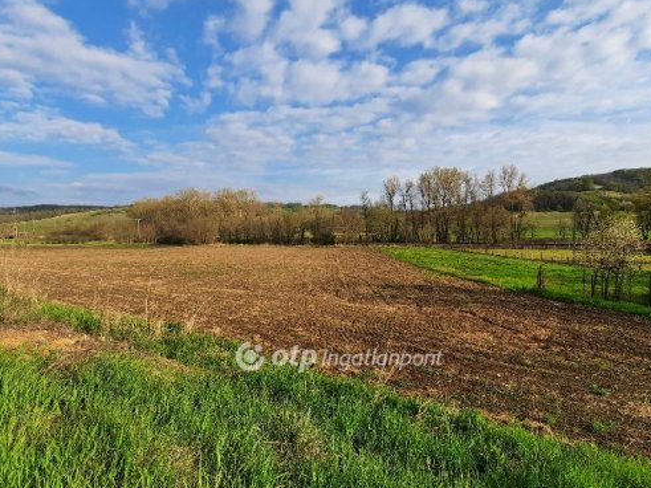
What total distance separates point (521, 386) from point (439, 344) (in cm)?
432

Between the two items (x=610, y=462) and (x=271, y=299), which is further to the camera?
(x=271, y=299)

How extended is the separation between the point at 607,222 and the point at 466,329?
19592mm

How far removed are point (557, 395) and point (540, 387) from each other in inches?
22.1

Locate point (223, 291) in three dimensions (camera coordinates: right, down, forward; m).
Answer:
(-6.63, 3.12, 27.69)

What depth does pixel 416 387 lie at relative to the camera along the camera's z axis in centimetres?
1050

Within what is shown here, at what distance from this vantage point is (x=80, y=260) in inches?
2109

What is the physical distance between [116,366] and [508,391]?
889 centimetres

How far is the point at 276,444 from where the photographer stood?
16.2 ft

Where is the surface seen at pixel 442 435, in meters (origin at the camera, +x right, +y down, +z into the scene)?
(1.76, 2.88, 6.21)

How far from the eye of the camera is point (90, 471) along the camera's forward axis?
11.4 feet

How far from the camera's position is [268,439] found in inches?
198

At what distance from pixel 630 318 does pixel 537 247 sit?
59.1 m

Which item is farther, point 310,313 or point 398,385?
point 310,313

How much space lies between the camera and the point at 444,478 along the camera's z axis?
4711 mm

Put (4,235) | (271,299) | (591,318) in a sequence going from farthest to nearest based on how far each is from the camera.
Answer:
(271,299) → (591,318) → (4,235)

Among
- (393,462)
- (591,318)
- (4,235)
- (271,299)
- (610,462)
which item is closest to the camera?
(393,462)

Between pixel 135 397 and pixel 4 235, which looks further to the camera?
pixel 4 235

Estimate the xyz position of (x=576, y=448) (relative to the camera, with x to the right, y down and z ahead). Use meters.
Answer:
(4.05, 3.32, 6.61)

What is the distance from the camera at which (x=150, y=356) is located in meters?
9.99

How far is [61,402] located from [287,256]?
5724cm

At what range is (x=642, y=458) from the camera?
7.03 meters

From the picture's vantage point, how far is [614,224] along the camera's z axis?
2708 centimetres
